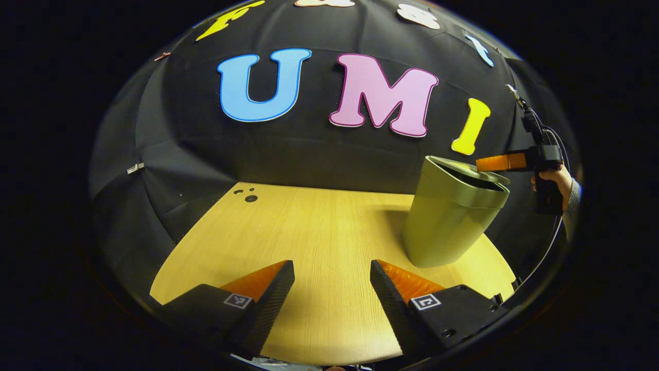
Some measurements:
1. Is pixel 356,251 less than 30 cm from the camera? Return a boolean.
False
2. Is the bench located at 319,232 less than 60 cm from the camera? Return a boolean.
True
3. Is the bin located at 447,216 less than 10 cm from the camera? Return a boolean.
False
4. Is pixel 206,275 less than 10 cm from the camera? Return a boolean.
False
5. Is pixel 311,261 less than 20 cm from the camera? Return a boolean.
False
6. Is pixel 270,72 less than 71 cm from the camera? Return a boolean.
True
